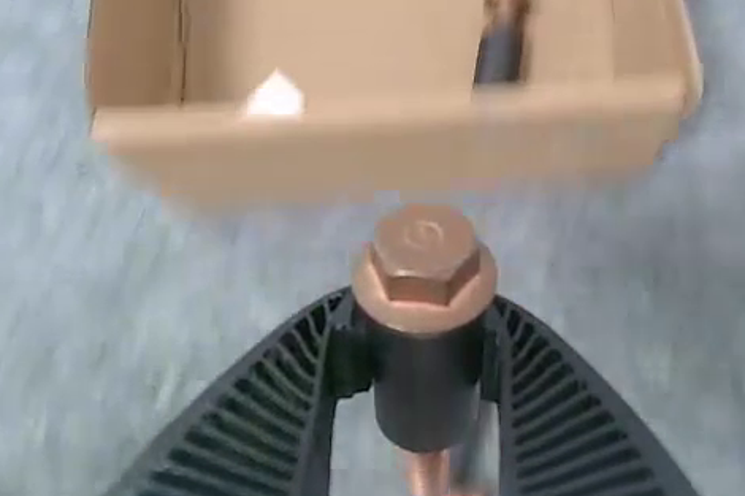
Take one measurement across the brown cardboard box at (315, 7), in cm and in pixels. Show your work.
True size: about 19.9 cm
Edge pixels: (92, 7), (682, 7)
Size in pixels = 682 - 92 = 590 px
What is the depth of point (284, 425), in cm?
9.3
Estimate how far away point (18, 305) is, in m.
0.269
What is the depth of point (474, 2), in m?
0.315
